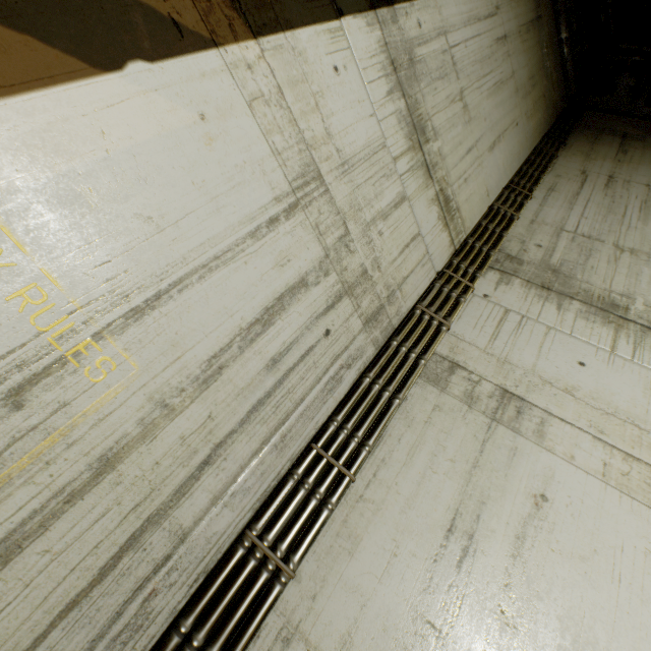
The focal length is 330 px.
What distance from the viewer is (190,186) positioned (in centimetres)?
158

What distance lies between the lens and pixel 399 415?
2219 millimetres

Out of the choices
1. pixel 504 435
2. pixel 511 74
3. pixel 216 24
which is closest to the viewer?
pixel 216 24

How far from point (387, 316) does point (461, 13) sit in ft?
11.1

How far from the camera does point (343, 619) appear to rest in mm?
1558

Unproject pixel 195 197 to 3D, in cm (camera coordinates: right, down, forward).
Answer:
(-63, -62, 159)

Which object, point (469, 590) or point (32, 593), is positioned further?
point (469, 590)

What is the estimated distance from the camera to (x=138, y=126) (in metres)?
1.43

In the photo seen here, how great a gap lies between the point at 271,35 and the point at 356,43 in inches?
31.5

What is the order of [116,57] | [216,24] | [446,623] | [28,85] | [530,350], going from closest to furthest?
[28,85] → [116,57] → [446,623] → [216,24] → [530,350]

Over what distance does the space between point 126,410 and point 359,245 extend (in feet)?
5.74

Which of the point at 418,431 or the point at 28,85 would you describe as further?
the point at 418,431

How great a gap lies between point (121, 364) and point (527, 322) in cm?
292

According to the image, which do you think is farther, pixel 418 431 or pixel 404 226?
pixel 404 226

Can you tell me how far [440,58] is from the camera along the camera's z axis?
10.2 feet

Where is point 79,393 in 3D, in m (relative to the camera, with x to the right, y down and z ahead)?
(-0.98, 0.27, 1.29)

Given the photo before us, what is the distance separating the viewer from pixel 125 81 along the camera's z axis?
1.39 meters

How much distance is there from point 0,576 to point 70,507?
0.85 ft

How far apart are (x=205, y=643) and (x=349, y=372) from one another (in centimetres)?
157

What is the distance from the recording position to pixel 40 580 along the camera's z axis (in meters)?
1.22

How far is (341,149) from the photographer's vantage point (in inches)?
88.4

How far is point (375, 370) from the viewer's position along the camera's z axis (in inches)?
91.8

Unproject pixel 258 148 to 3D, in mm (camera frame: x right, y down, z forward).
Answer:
(-373, -993, 1820)
